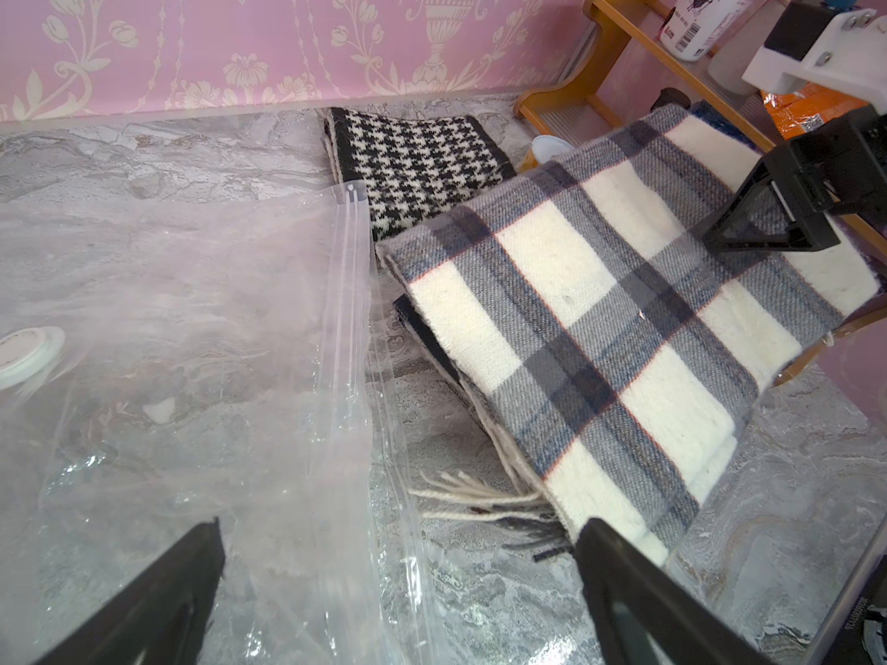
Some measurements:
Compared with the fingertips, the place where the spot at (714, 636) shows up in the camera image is lower.
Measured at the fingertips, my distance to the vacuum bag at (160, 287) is 13 inches.
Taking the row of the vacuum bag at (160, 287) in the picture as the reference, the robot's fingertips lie below it.
